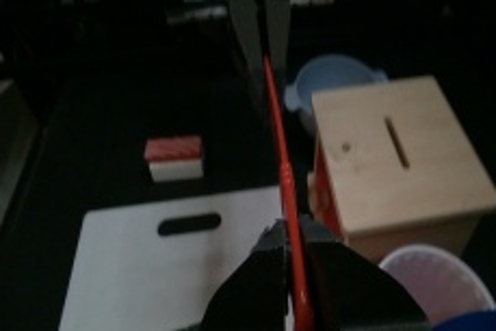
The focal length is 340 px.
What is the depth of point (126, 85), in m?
0.533
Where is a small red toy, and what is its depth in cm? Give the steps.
Pixel: (170, 148)
Edges: (146, 161), (202, 156)
Size in pixels = √((202 − 146)² + (161 − 156)²) = 56 px
Real size ≈ 6.9 cm
Distance from the camera = focal length × real size ÷ size in pixels = 340 × 6.9 ÷ 56 = 41.9 cm
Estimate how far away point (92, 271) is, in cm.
36.6
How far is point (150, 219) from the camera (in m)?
0.401
